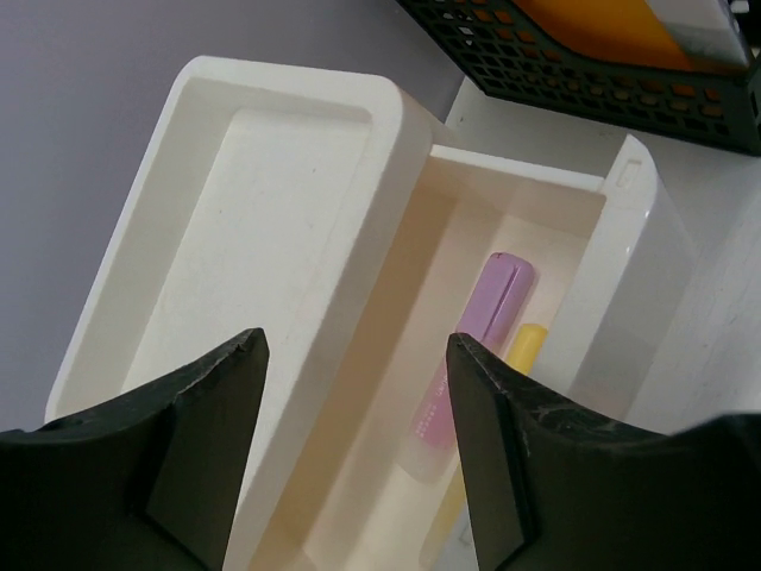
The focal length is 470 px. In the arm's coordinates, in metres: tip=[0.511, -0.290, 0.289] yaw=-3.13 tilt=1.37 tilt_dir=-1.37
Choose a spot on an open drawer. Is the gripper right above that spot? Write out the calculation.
Open drawer: at (523, 226)
Spot straight below the gripper: (410, 359)
Error right in the image ≈ 0.023 m
Error up in the image ≈ 0.076 m
Image right, in the arm's axes = (cos(yaw), sin(yaw)) = (cos(-3.13), sin(-3.13)) = (-1.000, -0.012)
Image up, in the arm's axes = (-sin(yaw), cos(yaw)) = (0.012, -1.000)
Move = error right * image right + error up * image up = 0.023 * (-1.000, -0.012) + 0.076 * (0.012, -1.000) = (-0.022, -0.076) m
Goal = tip + move = (0.511, -0.290) + (-0.022, -0.076) = (0.489, -0.366) m
Distance to move = sqrt((-0.022)^2 + (-0.076)^2) = 0.079 m
Lined up (within 0.02 m)? 0.079 >= 0.02, so no
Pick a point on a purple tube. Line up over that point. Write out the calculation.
Purple tube: at (492, 297)
Spot straight below the gripper: (410, 359)
Error right in the image ≈ 0.004 m
Error up in the image ≈ 0.041 m
Image right, in the arm's axes = (cos(yaw), sin(yaw)) = (cos(-3.13), sin(-3.13)) = (-1.000, -0.012)
Image up, in the arm's axes = (-sin(yaw), cos(yaw)) = (0.012, -1.000)
Move = error right * image right + error up * image up = 0.004 * (-1.000, -0.012) + 0.041 * (0.012, -1.000) = (-0.004, -0.041) m
Goal = tip + move = (0.511, -0.290) + (-0.004, -0.041) = (0.507, -0.331) m
Distance to move = sqrt((-0.004)^2 + (-0.041)^2) = 0.041 m
Lined up already (within 0.02 m)? 0.041 >= 0.02, so no
